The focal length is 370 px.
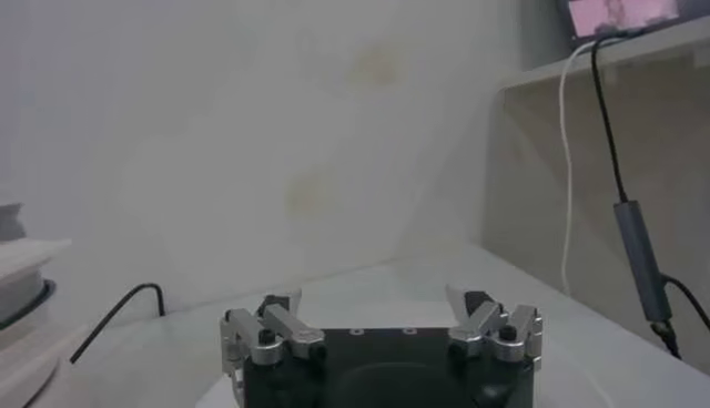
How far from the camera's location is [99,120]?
0.53m

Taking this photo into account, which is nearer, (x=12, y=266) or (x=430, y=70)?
(x=12, y=266)

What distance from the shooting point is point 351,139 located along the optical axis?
592 mm

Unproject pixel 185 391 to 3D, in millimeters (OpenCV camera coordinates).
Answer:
(-177, 186, 372)

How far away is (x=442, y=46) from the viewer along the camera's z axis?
0.60 metres

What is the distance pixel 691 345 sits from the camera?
27.43 inches

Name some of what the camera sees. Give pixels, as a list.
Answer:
- black cable [111, 314]

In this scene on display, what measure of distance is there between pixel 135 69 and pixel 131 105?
5.2cm

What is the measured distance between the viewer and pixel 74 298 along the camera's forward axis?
21.46 inches

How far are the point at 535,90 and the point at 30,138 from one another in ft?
2.63

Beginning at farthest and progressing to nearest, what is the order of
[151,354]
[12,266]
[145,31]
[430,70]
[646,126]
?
[646,126], [430,70], [145,31], [151,354], [12,266]

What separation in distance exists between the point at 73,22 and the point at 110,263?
1.130 ft

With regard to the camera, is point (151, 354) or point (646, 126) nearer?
point (151, 354)

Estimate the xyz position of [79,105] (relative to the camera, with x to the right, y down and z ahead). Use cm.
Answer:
(-40.3, -15.2, 52.3)

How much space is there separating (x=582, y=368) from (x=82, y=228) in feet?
2.13

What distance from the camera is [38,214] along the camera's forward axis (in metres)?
0.54

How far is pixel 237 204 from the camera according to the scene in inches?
22.45

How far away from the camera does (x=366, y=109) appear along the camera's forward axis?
591 mm
